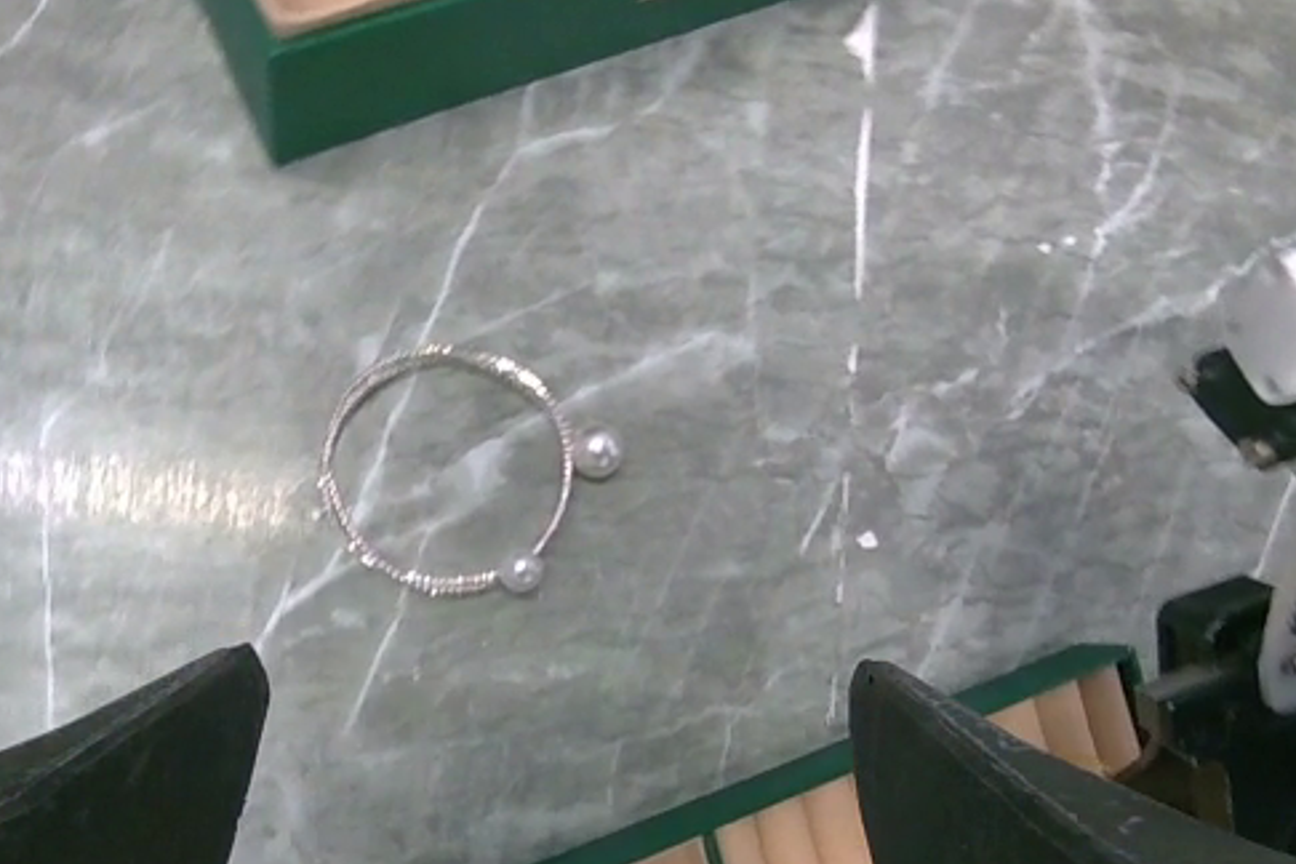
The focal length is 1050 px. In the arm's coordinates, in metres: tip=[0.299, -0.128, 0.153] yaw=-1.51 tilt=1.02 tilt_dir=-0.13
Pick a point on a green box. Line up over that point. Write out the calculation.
Green box: pixel (492, 54)
Going straight down, the gripper lands at: (419, 672)
Gap right in the image ≈ 0.010 m
Gap up in the image ≈ 0.163 m
Image right, in the arm's axes = (cos(yaw), sin(yaw)) = (cos(-1.51), sin(-1.51)) = (0.061, -0.998)
Image up, in the arm's axes = (-sin(yaw), cos(yaw)) = (0.998, 0.061)
Move = gap right * image right + gap up * image up = 0.010 * (0.061, -0.998) + 0.163 * (0.998, 0.061) = (0.163, 0.000) m
Goal = tip + move = (0.299, -0.128) + (0.163, 0.000) = (0.462, -0.128) m
Length of the move = sqrt(0.163^2 + 0.000^2) = 0.163 m
Already lined up (within 0.02 m)? 0.163 >= 0.02, so no
